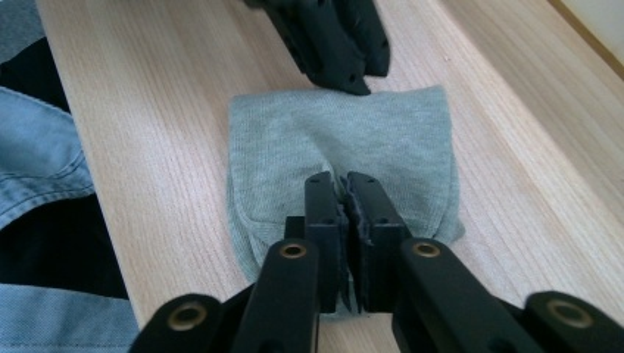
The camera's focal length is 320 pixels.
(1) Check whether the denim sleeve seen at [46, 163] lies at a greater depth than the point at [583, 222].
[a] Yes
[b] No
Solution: a
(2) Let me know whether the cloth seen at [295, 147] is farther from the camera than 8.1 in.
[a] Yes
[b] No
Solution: b
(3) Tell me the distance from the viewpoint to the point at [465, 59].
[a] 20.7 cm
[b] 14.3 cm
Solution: b
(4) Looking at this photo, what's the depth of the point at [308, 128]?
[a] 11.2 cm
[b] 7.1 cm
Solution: a
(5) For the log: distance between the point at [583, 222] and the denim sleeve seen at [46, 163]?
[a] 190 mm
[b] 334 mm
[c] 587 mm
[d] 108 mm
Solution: b
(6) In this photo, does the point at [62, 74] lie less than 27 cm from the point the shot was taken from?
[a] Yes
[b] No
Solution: a
